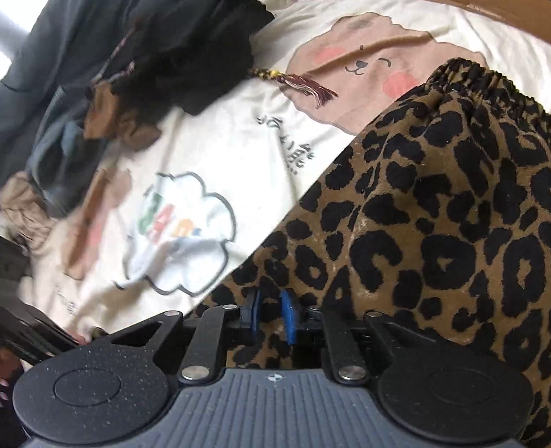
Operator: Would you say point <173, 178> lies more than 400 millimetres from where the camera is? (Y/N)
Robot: N
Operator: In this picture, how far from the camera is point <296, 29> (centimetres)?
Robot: about 29.8 centimetres
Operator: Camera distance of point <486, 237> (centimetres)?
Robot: about 10.0 centimetres
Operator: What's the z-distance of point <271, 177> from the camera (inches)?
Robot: about 8.2 inches
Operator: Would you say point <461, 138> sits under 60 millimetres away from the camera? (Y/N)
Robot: N
